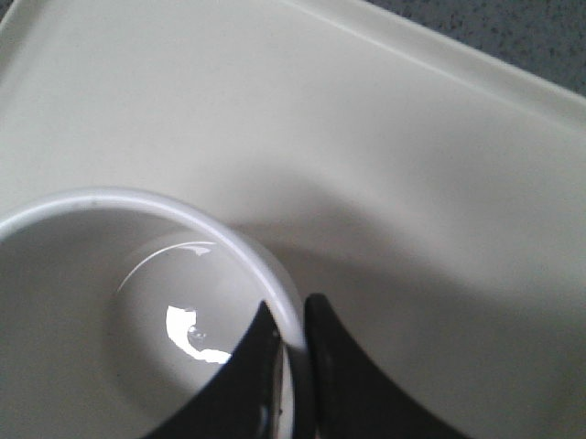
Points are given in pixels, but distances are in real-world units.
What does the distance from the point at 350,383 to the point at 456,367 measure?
0.120 metres

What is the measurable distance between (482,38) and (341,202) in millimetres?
93

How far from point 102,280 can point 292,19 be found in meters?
0.139

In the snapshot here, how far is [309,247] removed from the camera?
0.192 m

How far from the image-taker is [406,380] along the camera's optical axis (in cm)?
17.8

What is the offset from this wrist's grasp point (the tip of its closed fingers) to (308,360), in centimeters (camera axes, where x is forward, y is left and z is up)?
(-2.5, -0.1, 0.1)

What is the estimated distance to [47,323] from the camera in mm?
141

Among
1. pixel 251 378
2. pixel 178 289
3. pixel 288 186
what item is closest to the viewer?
pixel 251 378

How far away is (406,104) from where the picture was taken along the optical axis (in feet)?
0.636

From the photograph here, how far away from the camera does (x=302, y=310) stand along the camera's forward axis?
0.108 m

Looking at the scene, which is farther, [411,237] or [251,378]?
[411,237]

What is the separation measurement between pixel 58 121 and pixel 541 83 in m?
0.214

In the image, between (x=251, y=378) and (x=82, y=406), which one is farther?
(x=82, y=406)

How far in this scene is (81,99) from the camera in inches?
8.59

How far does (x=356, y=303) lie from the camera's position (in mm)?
185

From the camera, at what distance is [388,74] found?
0.646 feet

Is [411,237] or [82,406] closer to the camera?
[82,406]

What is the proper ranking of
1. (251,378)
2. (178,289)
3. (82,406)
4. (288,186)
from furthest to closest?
(288,186) → (178,289) → (82,406) → (251,378)

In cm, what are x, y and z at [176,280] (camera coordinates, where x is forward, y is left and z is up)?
(16.7, 4.2, -2.6)

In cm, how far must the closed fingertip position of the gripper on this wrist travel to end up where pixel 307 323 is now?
1.9

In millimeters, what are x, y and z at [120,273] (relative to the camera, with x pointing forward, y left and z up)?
(163, 61, -23)

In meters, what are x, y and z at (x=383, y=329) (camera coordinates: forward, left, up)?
(0.182, -0.037, -0.049)

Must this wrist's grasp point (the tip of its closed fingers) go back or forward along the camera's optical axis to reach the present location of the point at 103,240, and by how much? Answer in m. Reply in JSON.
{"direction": "forward", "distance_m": 0.023}

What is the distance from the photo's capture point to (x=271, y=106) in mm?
203

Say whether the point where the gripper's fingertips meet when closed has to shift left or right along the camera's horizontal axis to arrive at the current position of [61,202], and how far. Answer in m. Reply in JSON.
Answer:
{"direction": "left", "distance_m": 0.055}

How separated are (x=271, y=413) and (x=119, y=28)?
0.209m
